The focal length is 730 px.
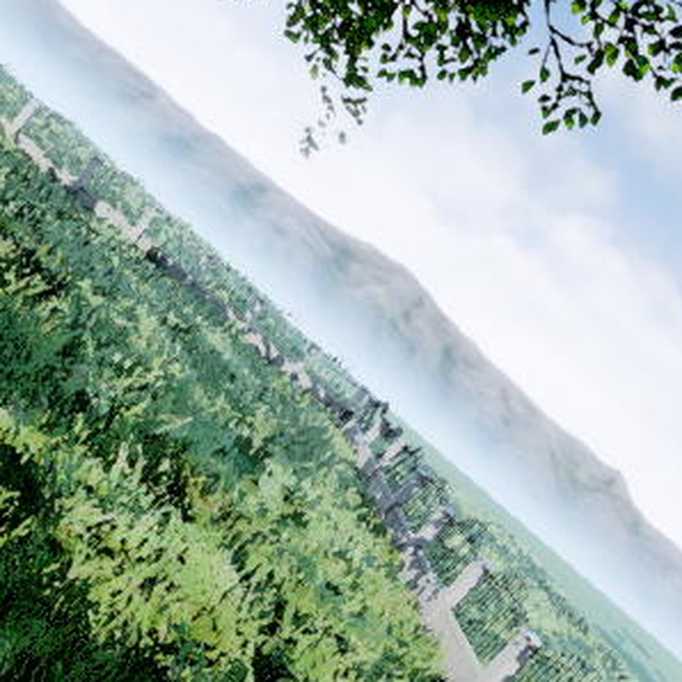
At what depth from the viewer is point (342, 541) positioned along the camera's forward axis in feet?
55.9

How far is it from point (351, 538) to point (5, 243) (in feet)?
35.6

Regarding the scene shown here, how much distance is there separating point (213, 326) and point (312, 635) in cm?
2097

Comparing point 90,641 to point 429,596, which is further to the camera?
point 429,596

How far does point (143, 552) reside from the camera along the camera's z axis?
10.3m

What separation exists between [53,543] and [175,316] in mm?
17947

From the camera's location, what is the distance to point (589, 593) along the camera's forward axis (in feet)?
212

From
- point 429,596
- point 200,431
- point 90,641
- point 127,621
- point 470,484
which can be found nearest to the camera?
point 90,641

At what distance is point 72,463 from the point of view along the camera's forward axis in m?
10.4

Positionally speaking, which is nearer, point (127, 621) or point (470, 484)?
point (127, 621)

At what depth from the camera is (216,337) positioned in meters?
27.6

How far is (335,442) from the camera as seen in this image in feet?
94.8

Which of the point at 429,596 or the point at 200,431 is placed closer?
the point at 200,431

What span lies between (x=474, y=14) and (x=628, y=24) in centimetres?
201

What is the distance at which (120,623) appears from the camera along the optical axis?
26.3 feet

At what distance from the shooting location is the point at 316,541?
1654cm

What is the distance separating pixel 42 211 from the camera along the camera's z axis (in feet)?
78.6

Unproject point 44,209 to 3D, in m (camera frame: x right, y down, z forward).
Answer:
(-10.14, -4.36, 26.09)

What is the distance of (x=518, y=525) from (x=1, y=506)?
67.2m

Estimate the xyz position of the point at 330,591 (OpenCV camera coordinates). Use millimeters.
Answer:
(-198, 5276, 14825)

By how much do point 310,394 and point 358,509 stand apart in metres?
13.1

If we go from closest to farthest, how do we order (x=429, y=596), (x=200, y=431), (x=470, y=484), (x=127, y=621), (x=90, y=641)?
(x=90, y=641), (x=127, y=621), (x=200, y=431), (x=429, y=596), (x=470, y=484)

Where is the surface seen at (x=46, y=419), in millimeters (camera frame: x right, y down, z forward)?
(-4483, 1269, 11294)
